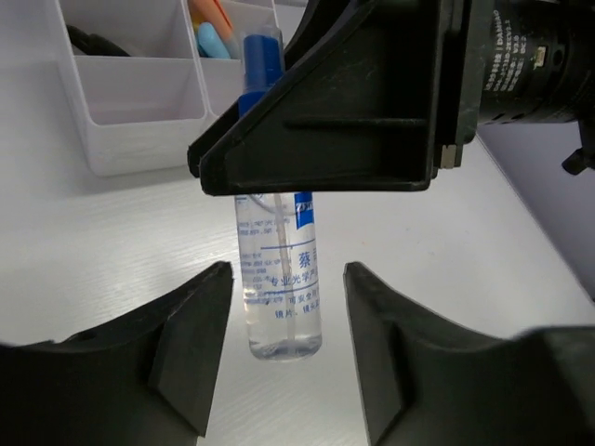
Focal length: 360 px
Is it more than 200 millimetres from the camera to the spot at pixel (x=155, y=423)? Nope.
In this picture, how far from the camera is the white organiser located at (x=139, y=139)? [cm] Depth: 29.6 centimetres.
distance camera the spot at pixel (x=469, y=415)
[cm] 4.9 centimetres or so.
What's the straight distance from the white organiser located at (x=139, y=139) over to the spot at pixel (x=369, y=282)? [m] The distance is about 0.253 metres.
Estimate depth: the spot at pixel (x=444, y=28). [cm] I'd estimate 11.8 centimetres.
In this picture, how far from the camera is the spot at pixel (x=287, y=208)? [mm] Somewhere near 137 millimetres.
